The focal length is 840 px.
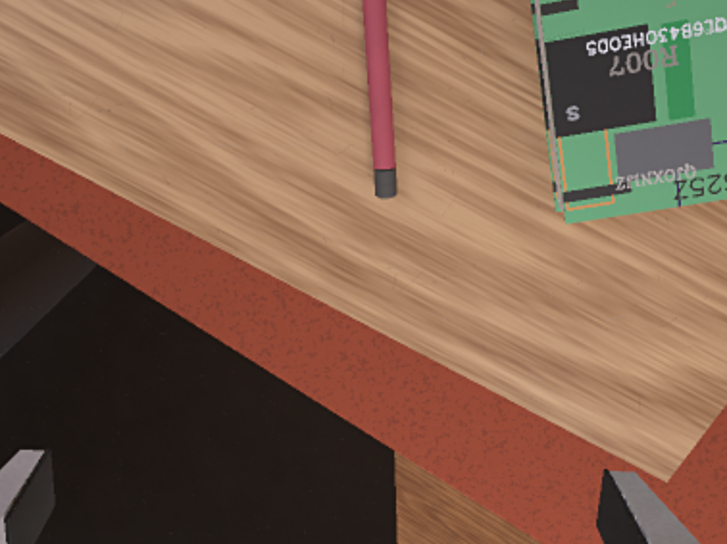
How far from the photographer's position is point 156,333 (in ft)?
3.650

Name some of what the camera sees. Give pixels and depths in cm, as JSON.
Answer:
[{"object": "pen", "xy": [377, 47], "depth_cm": 33.8}]

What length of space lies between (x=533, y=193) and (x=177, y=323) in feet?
2.881

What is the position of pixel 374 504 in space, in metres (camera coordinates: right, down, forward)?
(0.012, 0.297, 1.094)

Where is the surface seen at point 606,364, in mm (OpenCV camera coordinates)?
(110, 41, 392)

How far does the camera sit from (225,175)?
1.201 feet

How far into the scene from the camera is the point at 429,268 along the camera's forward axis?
0.378 meters

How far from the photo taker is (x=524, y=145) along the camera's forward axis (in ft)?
1.180

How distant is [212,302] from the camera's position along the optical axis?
387mm

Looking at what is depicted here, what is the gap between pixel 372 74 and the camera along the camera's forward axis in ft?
1.123

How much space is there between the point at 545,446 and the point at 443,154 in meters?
0.149

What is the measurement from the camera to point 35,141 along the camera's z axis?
36.2cm

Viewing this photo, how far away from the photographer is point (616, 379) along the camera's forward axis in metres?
0.394

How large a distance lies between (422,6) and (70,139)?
164 mm
